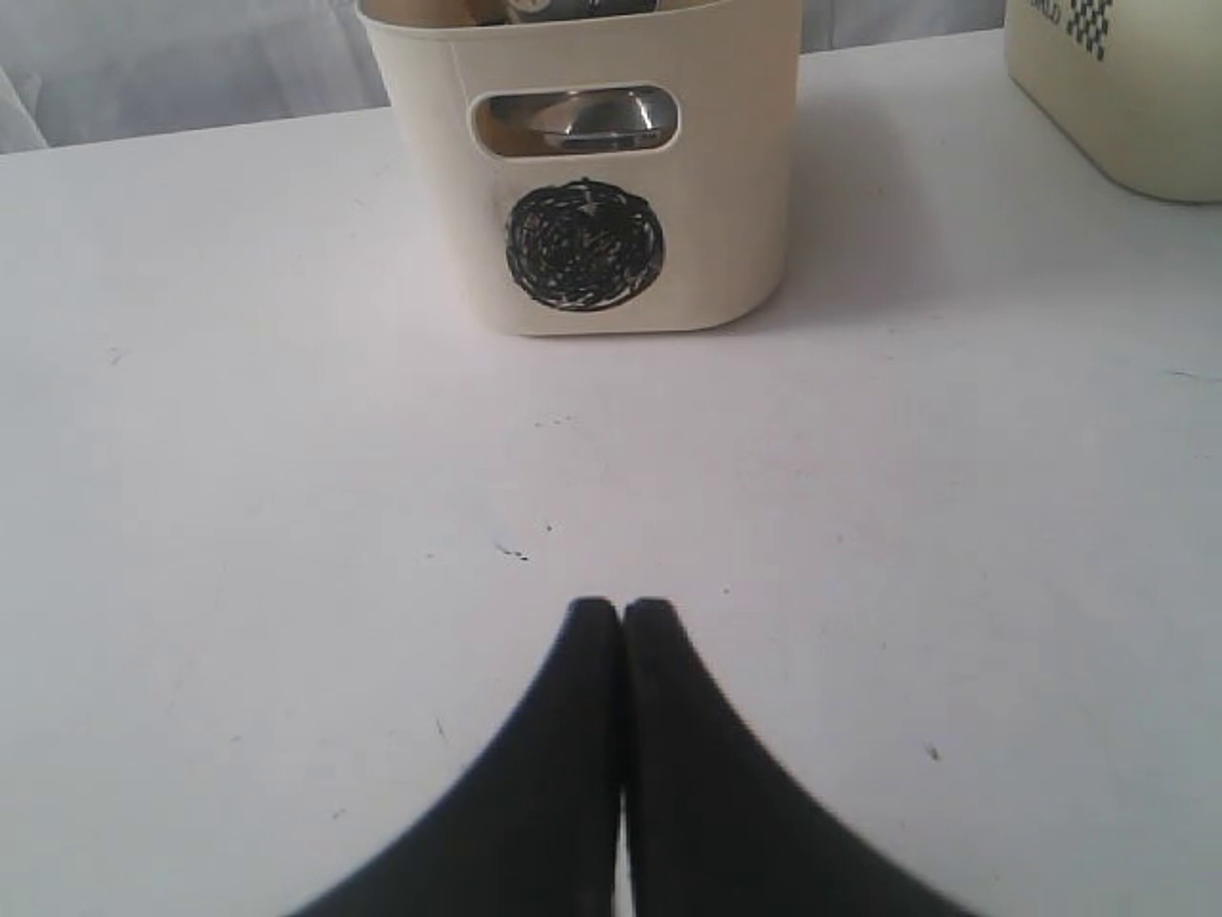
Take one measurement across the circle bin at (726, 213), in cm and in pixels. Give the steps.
Real span ≈ 15.1 cm
Opposite edges: (424, 169), (789, 169)
Span in pixels = 789 - 424 = 365 px
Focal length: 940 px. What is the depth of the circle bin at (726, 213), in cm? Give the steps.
Depth = focal length * real span / span in pixels = 940 * 15.1 / 365 = 38.9 cm
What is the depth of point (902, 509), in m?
0.329
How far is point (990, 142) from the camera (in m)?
0.541
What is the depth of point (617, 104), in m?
0.375
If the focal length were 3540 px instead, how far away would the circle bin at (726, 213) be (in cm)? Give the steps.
Depth = focal length * real span / span in pixels = 3540 * 15.1 / 365 = 146.4 cm
